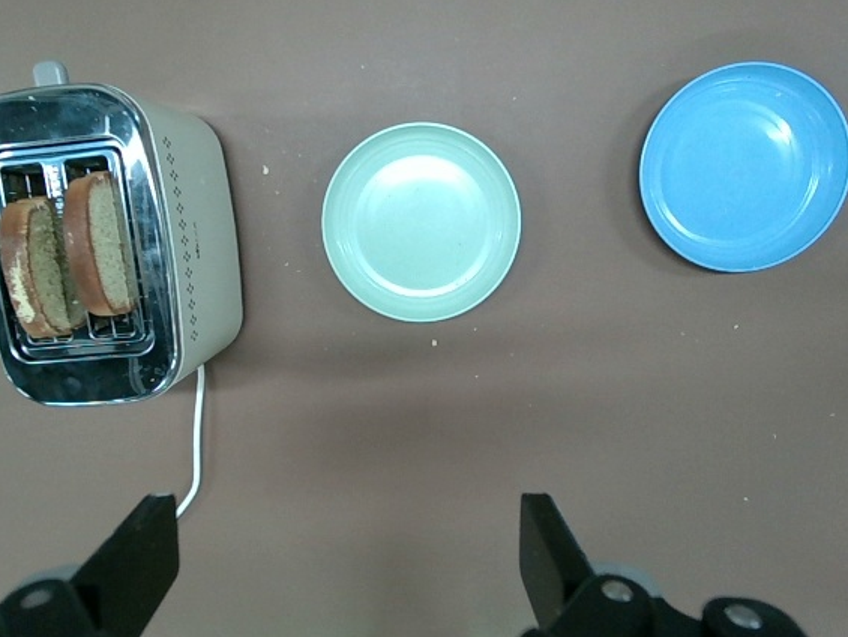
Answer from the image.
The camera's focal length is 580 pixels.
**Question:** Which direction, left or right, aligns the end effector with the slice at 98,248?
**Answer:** left

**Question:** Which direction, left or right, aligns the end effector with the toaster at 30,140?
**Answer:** left

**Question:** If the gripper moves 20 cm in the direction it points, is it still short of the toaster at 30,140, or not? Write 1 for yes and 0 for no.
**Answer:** 1

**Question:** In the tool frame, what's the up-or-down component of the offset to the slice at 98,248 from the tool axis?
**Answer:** 6.7 cm up

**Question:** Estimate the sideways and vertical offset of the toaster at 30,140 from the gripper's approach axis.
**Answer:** 25.9 cm left; 14.7 cm up

